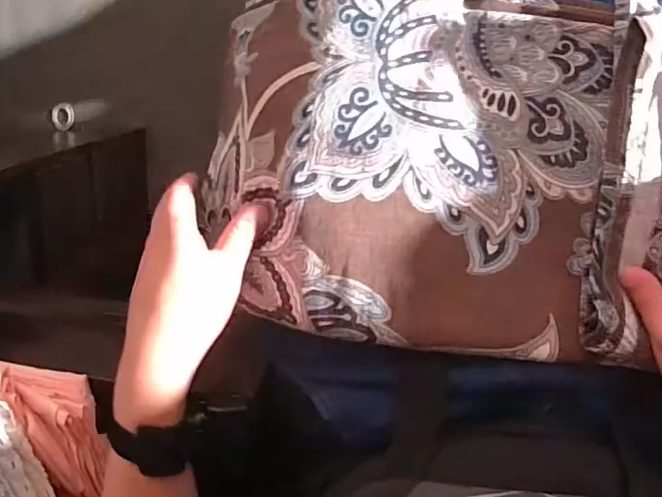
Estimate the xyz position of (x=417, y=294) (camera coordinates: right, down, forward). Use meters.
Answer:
(0.056, 0.030, 0.352)

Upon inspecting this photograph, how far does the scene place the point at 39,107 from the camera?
3.888ft

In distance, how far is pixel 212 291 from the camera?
0.36 metres

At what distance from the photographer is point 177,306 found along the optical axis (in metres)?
0.35

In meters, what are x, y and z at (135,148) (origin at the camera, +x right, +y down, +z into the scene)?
(-0.424, -0.209, 1.112)

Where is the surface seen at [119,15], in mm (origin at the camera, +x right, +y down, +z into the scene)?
(-490, -512, 1084)

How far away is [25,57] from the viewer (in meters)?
1.16

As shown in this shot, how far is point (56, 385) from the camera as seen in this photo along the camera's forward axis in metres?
0.42

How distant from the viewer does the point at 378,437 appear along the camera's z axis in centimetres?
36.8

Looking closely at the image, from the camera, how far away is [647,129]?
1.008 ft

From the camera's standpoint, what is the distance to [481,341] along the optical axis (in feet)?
1.11

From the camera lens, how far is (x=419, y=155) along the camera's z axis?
0.35 m
